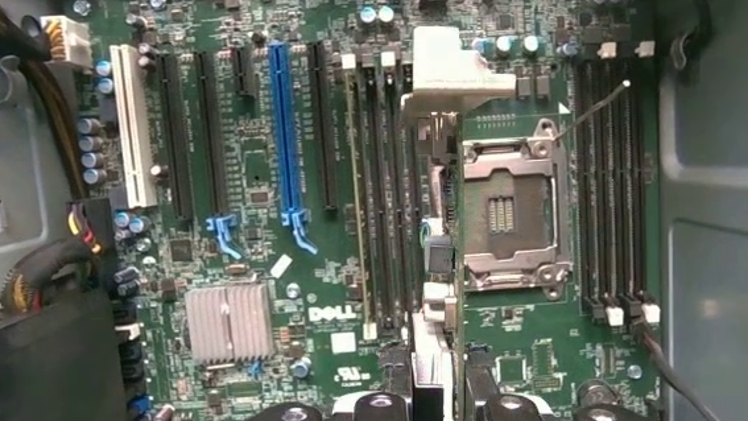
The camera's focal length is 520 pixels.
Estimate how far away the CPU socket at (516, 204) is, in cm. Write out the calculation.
Actual size ~ 8.3 cm
Opposite edges: (514, 138), (519, 287)
Size in the image = sqrt((519 - 514)**2 + (287 - 138)**2) = 149 px
Distance = focal length * actual size / size in the image = 520 * 8.3 / 149 = 29.0 cm
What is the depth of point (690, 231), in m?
0.269
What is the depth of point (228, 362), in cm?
29.6
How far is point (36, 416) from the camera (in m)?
0.213
